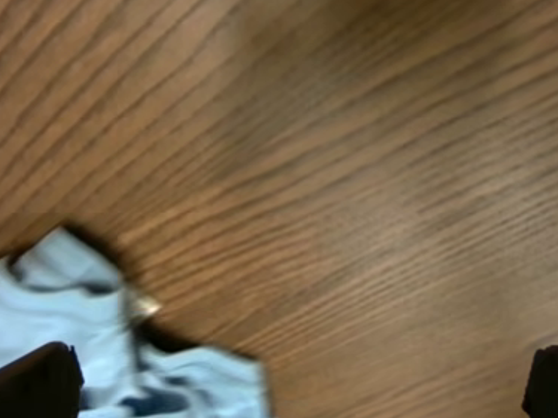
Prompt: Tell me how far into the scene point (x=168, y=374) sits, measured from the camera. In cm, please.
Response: 29.1 cm

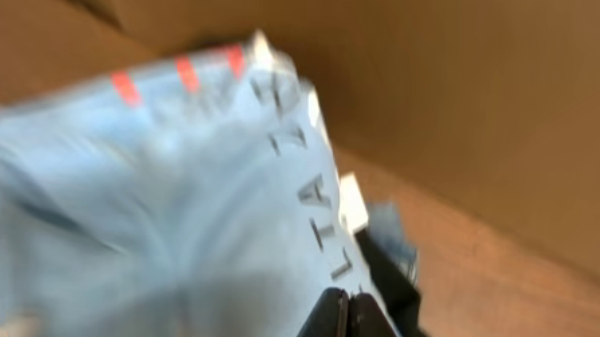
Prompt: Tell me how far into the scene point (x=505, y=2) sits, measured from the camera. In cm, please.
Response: 19.8 cm

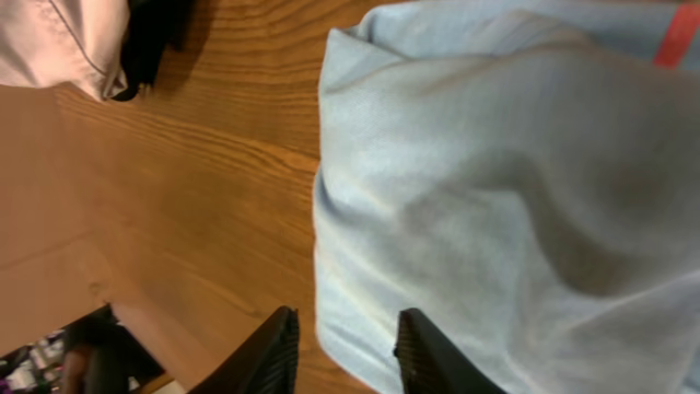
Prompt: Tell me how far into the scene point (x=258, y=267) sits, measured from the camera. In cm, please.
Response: 30.5 cm

